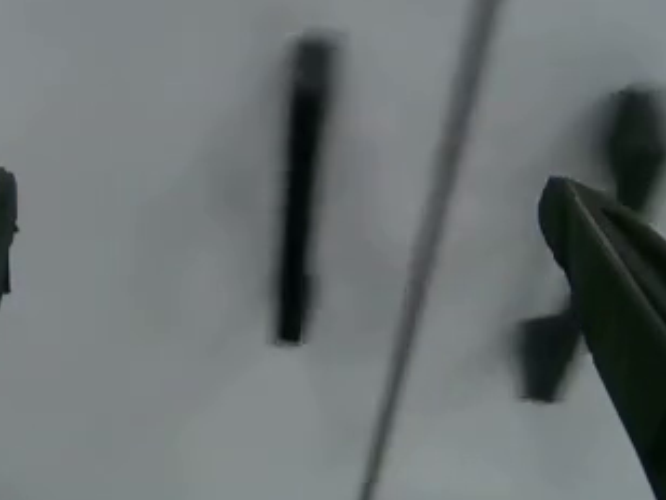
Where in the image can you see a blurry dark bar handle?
(297, 180)

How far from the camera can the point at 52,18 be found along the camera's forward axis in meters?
0.186

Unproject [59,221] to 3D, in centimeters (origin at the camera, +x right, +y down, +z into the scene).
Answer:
(-9.8, -1.0, 24.1)

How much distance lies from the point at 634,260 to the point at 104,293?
0.681 ft

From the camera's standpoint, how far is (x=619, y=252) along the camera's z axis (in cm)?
10.8

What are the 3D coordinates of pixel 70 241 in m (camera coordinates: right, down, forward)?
(-0.096, -0.003, 0.248)

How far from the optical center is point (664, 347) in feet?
0.310

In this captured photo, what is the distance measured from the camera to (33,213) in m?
0.240

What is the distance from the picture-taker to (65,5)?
184mm

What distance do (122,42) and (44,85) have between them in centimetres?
3.0

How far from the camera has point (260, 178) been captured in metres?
0.228

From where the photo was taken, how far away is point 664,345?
0.095 meters

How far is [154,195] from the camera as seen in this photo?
0.233 m
